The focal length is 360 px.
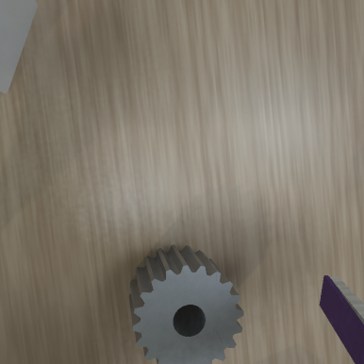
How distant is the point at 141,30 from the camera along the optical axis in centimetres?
11.5

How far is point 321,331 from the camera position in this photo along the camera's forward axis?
139mm

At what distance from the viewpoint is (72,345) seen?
0.122 metres

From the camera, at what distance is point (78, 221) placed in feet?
0.386

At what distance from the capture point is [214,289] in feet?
0.351

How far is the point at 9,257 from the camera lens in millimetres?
115

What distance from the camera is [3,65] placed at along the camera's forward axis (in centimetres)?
9.7

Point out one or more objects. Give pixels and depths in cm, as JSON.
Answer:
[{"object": "gear", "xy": [190, 324], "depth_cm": 11.4}]

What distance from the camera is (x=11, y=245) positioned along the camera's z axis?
0.114 m
